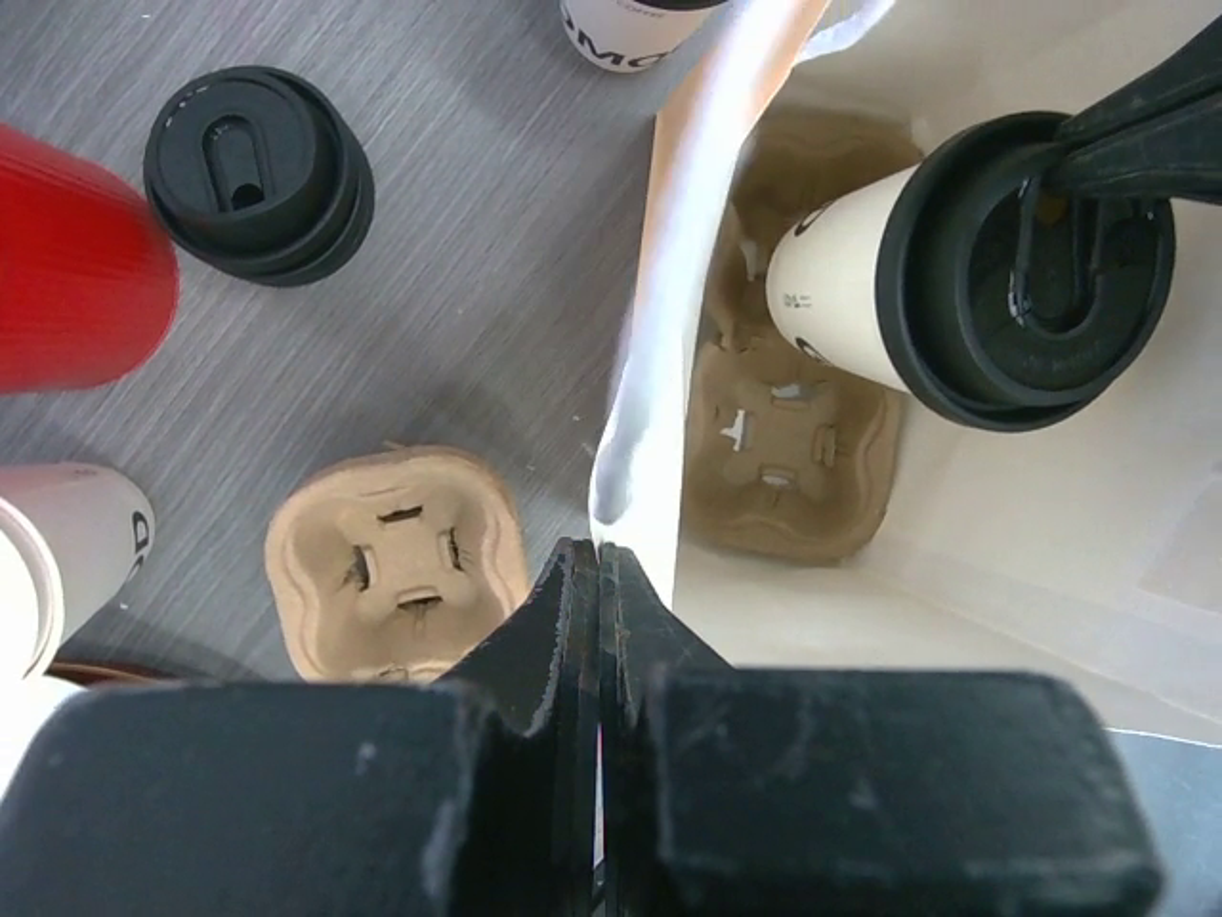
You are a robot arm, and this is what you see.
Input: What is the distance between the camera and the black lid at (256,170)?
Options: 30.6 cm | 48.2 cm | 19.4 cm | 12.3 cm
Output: 30.6 cm
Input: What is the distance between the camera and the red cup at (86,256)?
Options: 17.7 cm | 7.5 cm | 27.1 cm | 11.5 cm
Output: 27.1 cm
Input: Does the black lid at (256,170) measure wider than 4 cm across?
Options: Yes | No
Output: Yes
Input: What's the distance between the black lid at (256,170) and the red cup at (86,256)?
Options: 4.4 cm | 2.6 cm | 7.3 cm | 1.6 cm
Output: 7.3 cm
